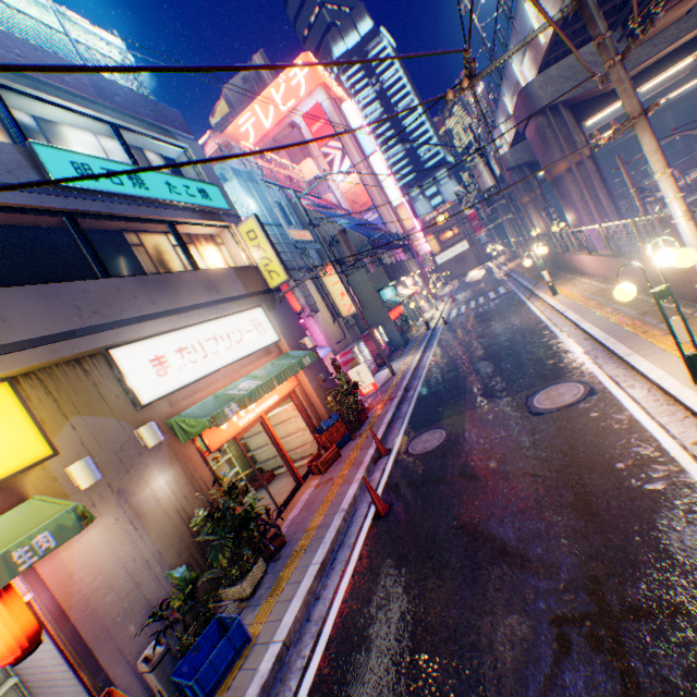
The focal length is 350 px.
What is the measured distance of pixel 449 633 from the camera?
411 cm

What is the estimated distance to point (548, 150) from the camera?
18000 millimetres

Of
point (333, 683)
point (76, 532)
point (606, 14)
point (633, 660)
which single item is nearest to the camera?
point (633, 660)

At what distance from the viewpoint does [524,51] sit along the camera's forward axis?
1670 centimetres

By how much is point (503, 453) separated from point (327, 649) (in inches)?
175

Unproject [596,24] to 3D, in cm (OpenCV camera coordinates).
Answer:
(381, -498, 536)

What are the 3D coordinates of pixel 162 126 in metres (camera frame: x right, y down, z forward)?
(-6.00, -7.16, 11.26)

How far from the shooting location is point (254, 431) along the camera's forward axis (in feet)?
41.7

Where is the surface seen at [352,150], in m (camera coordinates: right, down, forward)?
(0.46, -23.75, 41.88)

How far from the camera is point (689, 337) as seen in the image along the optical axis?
5.37 m

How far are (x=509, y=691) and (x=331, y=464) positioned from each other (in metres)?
7.29

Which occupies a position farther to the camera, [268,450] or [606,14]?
[606,14]

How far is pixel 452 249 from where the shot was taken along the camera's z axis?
64.4 m

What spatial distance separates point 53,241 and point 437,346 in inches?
638

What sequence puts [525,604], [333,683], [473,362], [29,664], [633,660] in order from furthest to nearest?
1. [473,362]
2. [29,664]
3. [333,683]
4. [525,604]
5. [633,660]

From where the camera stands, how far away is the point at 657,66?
1644 centimetres

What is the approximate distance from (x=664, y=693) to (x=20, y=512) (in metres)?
7.21

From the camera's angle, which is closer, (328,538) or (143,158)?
(328,538)

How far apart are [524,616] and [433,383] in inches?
379

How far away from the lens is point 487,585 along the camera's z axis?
14.5 ft

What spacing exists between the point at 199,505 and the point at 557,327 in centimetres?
1199

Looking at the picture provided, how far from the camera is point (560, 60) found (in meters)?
17.1

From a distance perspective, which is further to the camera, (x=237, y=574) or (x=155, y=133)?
(x=155, y=133)
